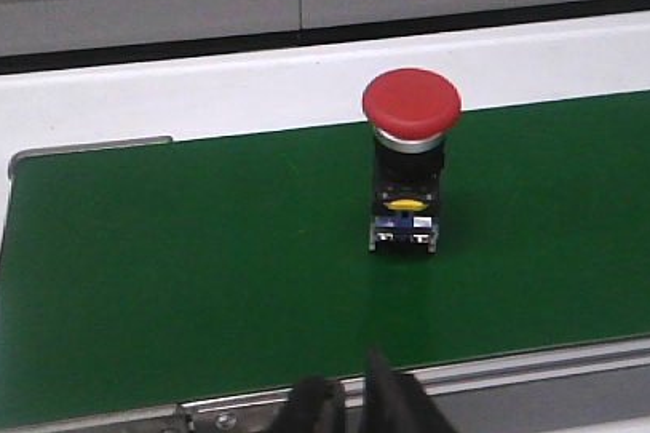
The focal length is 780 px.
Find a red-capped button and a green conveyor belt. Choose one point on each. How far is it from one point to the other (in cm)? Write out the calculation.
Red-capped button: pixel (411, 104), depth ≈ 30.1 cm
Green conveyor belt: pixel (178, 272), depth ≈ 34.1 cm
Difference across the image ≈ 11.9 cm
Depth difference = 34.1 − 30.1 = 4.0 cm
Distance = √(difference across the image² + depth difference²) = √(11.9² + 4.0²) = 12.6 cm
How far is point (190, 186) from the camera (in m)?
0.38
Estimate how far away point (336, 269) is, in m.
0.34
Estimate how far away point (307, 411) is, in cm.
10.6
